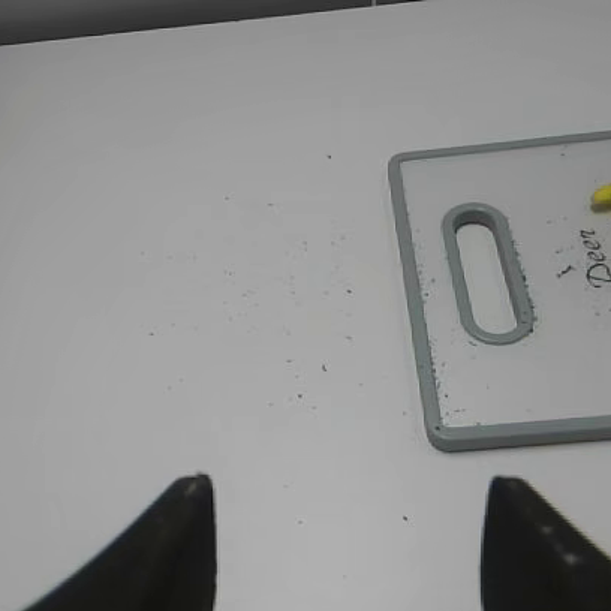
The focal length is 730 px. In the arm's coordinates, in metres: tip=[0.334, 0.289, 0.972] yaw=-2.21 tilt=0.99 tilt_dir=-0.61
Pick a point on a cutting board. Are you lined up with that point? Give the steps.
Cutting board: pixel (565, 325)
Spot straight below the gripper: below the picture
Gap right in the picture ≈ 0.112 m
Gap up in the picture ≈ 0.199 m
Picture right, in the arm's axes = (cos(yaw), sin(yaw)) = (cos(-2.21), sin(-2.21)) = (-0.597, -0.803)
Picture up, in the arm's axes = (-sin(yaw), cos(yaw)) = (0.803, -0.597)
Move = gap right × picture right + gap up × picture up = 0.112 × (-0.597, -0.803) + 0.199 × (0.803, -0.597) = (0.093, -0.209) m
New position = tip + move = (0.334, 0.289) + (0.093, -0.209) = (0.427, 0.080) m
Distance to move = √(0.093² + (-0.209)²) = 0.229 m
Lined up (within 0.02 m)? 0.229 ≥ 0.02, so no
